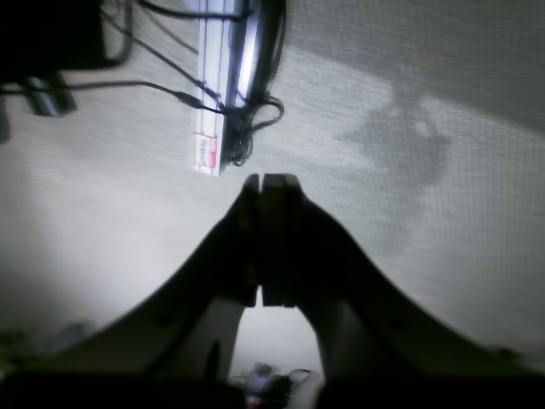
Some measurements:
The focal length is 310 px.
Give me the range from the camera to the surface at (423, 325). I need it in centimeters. 5.7 cm
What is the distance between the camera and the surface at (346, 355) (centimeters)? 7.0 cm
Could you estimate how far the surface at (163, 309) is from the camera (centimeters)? 6.1 cm
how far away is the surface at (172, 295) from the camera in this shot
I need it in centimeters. 6.5 cm
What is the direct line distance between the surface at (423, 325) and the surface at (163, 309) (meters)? 0.049 m
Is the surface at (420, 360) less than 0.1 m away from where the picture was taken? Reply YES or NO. YES
